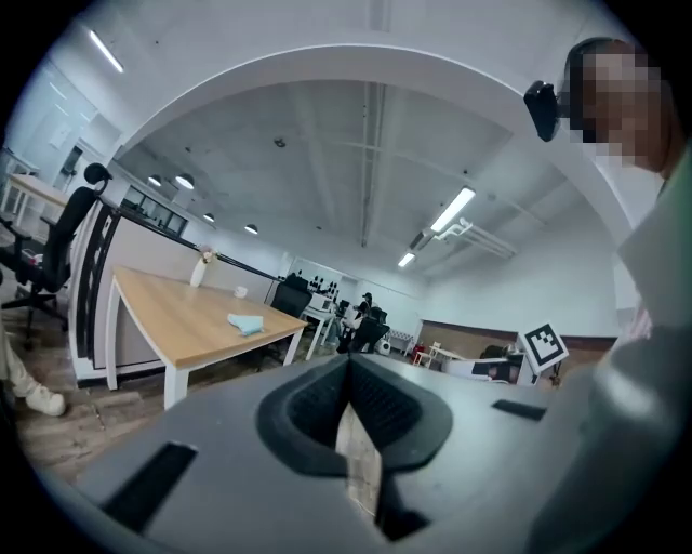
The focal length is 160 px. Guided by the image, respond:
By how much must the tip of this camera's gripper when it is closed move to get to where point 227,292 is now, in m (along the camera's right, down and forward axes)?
(-1.026, 0.099, 1.093)

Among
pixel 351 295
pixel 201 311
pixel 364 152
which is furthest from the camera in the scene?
pixel 351 295

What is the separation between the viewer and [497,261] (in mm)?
2728

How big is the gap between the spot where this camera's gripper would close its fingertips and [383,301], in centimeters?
585.2

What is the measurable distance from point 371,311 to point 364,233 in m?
3.047

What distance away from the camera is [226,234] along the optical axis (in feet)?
19.256

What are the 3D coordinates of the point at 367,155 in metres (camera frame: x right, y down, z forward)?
(0.335, -2.004, 2.354)

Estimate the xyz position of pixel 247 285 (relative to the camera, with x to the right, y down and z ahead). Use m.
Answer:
(-1.061, 0.109, 1.569)

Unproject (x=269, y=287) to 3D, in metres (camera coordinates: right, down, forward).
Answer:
(-1.020, 0.164, 2.026)

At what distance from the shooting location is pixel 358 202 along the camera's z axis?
12.664ft

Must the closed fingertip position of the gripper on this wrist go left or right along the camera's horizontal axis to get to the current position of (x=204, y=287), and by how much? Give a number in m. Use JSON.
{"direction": "left", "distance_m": 1.068}

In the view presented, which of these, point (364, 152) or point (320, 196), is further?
point (320, 196)

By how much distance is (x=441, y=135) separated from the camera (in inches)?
62.31

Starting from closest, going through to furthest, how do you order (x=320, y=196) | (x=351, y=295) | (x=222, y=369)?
(x=222, y=369)
(x=320, y=196)
(x=351, y=295)

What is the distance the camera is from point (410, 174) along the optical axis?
97.00 inches

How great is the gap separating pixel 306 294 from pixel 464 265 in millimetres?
4306

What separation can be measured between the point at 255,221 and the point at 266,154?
11.882 ft

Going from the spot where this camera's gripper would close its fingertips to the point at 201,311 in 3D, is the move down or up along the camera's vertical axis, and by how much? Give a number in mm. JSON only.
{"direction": "down", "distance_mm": 115}

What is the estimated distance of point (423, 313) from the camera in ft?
17.959

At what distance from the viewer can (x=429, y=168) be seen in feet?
7.111

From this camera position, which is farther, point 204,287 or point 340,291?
point 340,291

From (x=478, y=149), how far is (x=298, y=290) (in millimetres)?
3095

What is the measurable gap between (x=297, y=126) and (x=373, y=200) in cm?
211.1

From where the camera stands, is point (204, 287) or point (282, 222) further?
point (282, 222)

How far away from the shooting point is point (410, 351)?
5162mm

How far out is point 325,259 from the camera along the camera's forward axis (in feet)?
19.543

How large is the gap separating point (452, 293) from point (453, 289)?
0.460ft
